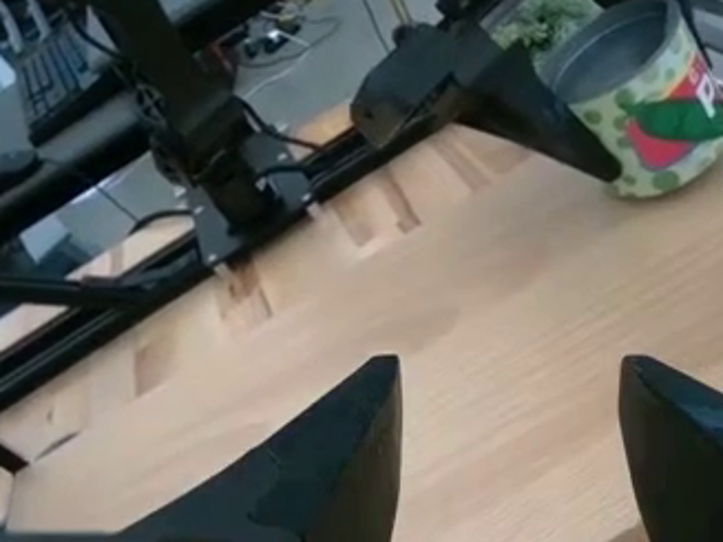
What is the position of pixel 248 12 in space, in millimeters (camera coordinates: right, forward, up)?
(-150, 1000, 353)

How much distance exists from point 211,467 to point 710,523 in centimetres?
28.1

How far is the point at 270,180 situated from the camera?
0.751 m

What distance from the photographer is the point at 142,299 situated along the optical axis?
2.413 feet

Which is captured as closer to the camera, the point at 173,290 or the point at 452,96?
the point at 452,96

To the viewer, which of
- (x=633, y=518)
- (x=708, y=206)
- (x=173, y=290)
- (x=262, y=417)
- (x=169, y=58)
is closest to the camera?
(x=633, y=518)

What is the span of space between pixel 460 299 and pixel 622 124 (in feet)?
0.340

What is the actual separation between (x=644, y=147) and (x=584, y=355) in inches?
3.57

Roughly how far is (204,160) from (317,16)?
3.050 meters

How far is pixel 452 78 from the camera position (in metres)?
0.262

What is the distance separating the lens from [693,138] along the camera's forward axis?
0.282 meters

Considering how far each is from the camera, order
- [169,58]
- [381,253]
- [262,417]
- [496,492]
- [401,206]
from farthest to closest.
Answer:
[401,206] → [169,58] → [381,253] → [262,417] → [496,492]

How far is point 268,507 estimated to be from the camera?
0.209ft

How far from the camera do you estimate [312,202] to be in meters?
0.722

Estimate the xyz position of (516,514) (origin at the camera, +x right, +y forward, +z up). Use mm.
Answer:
(52, 238, -82)

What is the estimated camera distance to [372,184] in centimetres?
71.7

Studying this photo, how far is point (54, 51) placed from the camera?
1.354 m

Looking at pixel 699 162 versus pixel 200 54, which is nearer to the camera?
pixel 699 162

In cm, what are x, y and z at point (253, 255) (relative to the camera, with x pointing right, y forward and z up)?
(-10.3, 72.7, 1.6)

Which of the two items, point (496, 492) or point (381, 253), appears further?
point (381, 253)

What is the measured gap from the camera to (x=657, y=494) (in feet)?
0.287

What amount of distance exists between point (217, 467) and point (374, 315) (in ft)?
0.317

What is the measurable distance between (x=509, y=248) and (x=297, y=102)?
2.614m
